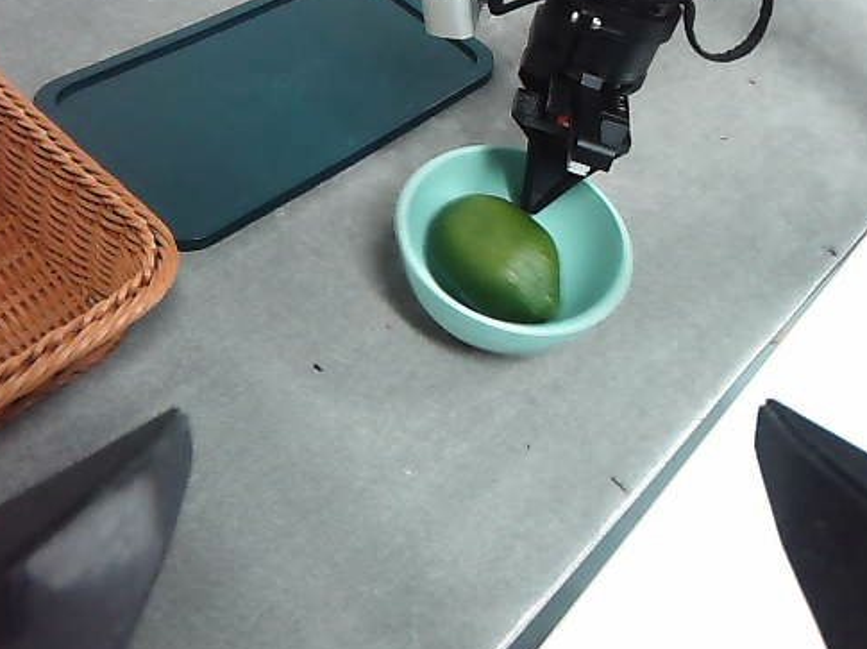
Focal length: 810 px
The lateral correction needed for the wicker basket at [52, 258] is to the left.
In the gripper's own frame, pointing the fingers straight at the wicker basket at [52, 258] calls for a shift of 8.6 inches to the left and 3.5 inches down.
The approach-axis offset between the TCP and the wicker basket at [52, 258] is 11.1 inches.
